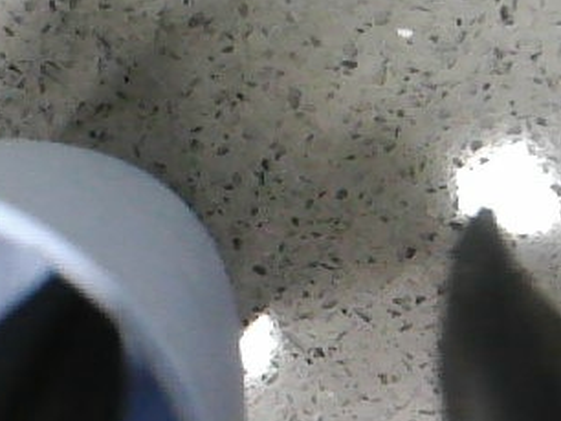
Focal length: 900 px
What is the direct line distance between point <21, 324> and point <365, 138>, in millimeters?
100
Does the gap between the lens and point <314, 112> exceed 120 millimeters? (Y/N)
Y
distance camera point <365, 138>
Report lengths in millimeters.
183
